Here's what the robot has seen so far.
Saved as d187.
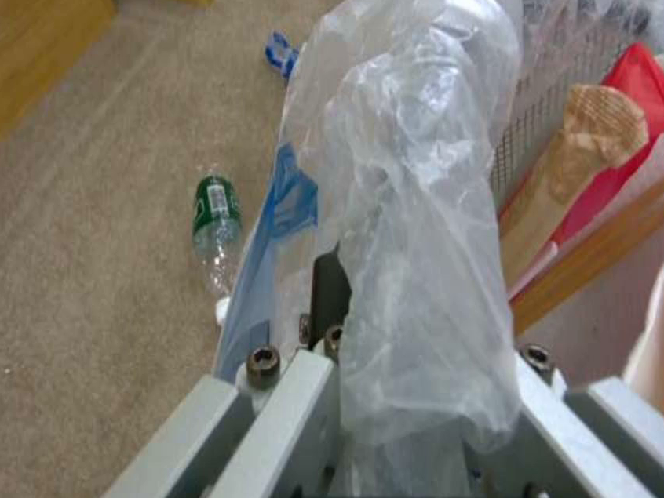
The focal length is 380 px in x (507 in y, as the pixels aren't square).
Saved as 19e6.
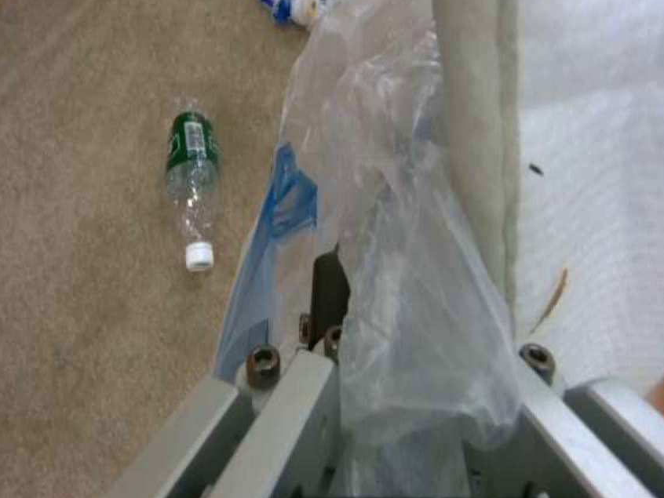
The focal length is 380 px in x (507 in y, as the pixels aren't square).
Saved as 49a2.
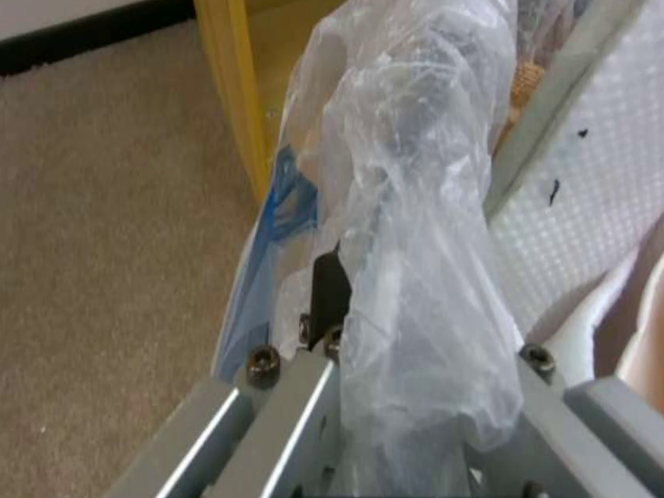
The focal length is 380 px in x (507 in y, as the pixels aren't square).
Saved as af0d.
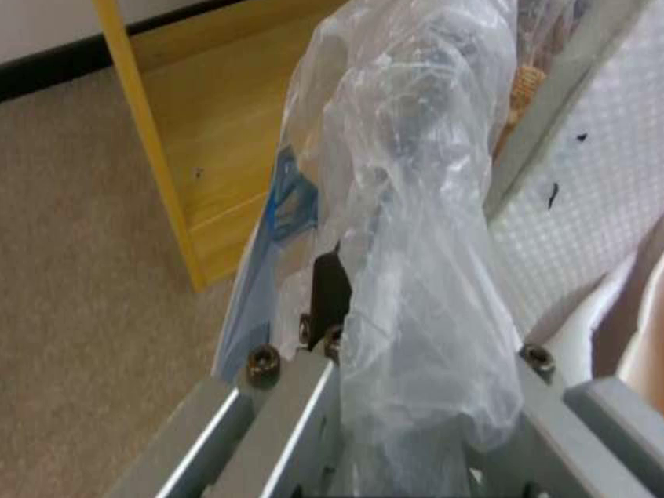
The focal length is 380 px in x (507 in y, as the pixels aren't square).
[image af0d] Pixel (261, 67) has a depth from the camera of 24 inches.
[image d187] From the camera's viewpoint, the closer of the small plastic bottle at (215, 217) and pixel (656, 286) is pixel (656, 286).
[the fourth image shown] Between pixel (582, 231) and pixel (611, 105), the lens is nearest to pixel (611, 105).
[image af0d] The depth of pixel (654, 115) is 4 inches.
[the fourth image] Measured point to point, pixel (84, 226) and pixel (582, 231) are 24 inches apart.
